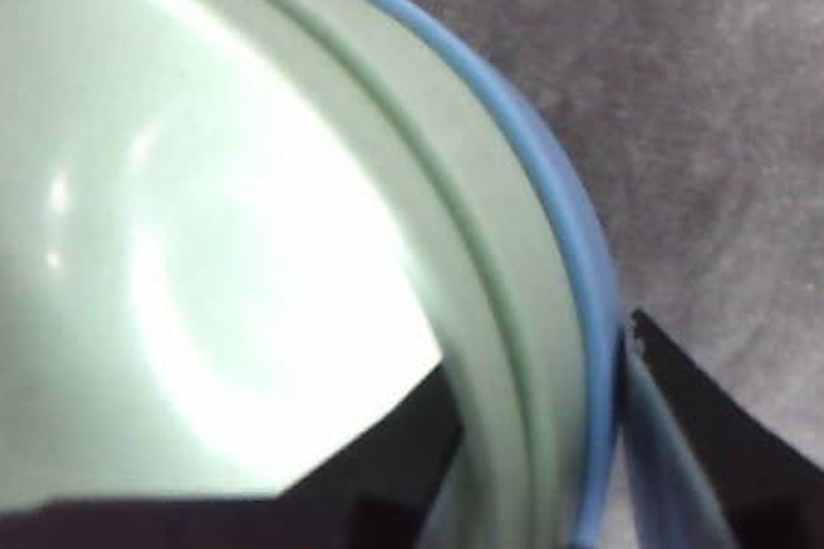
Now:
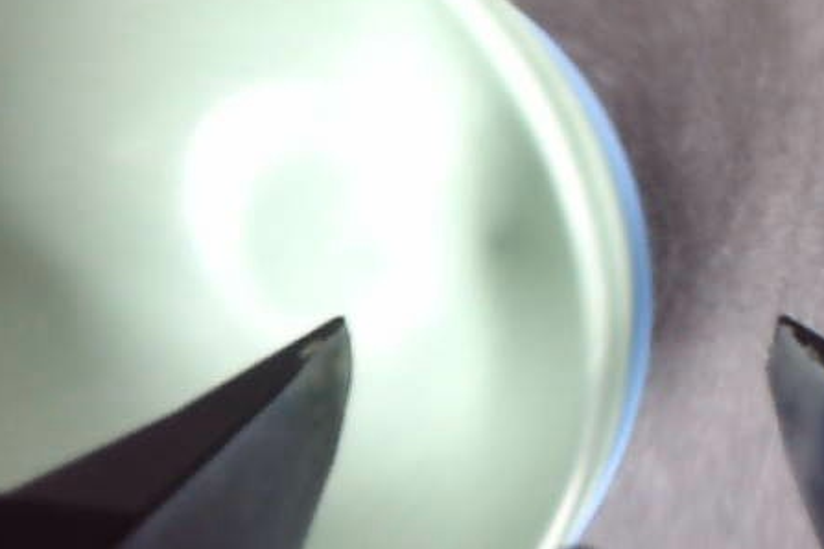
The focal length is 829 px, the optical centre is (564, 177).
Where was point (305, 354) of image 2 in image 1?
on the gripper
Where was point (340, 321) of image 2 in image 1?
on the gripper
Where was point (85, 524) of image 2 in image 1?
on the gripper
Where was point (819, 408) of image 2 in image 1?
on the gripper
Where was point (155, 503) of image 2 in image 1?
on the gripper
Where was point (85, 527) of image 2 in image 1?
on the gripper
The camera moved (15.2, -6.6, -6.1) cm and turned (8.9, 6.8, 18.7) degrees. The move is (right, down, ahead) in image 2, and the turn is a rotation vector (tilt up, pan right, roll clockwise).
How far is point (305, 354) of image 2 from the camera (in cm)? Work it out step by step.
Match in image 1: it moves with the camera, so can't triangulate
Depth by eye ≈ 11.2 cm
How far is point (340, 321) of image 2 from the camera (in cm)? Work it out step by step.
Match in image 1: it moves with the camera, so can't triangulate
Depth by eye ≈ 12.8 cm
